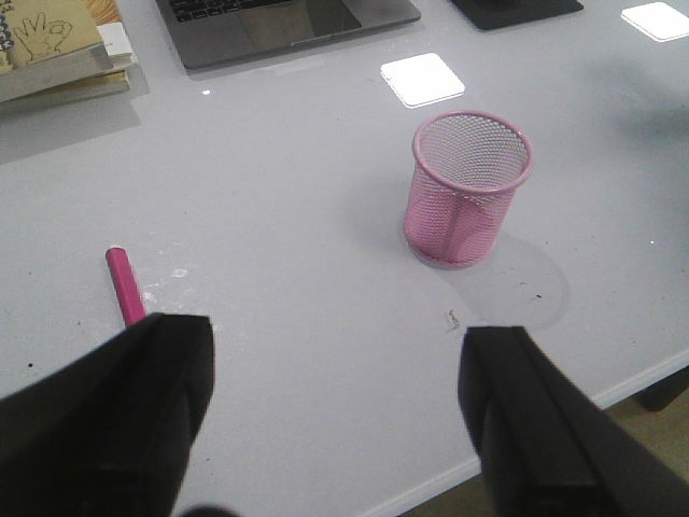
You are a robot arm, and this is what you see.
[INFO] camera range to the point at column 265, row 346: 39 centimetres
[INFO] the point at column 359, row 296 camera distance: 42 centimetres
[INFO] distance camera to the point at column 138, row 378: 9 centimetres
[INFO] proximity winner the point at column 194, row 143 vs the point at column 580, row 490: the point at column 580, row 490
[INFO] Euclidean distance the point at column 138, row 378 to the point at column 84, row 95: 55 centimetres
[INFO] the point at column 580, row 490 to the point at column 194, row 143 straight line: 51 centimetres
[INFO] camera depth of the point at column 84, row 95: 56 centimetres
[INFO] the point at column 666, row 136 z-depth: 55 centimetres
